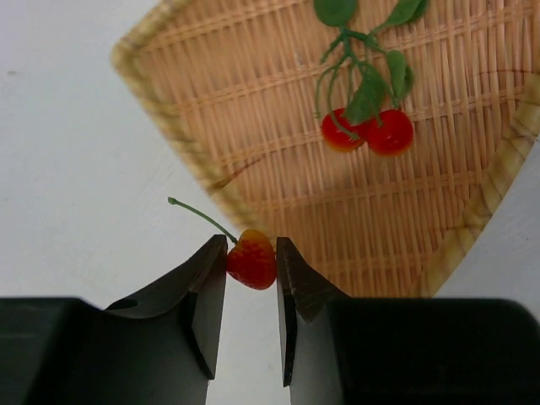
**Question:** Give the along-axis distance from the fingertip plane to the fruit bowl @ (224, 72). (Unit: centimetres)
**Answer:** 10.7 cm

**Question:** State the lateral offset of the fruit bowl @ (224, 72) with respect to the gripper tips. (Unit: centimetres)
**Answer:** Left: 1.9 cm

